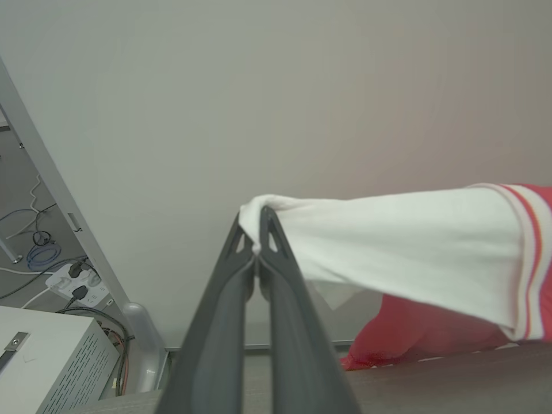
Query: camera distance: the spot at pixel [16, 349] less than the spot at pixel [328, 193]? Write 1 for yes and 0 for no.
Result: 0
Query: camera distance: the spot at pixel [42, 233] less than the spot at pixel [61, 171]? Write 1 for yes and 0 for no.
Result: 0
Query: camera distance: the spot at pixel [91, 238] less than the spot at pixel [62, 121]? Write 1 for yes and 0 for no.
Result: 0
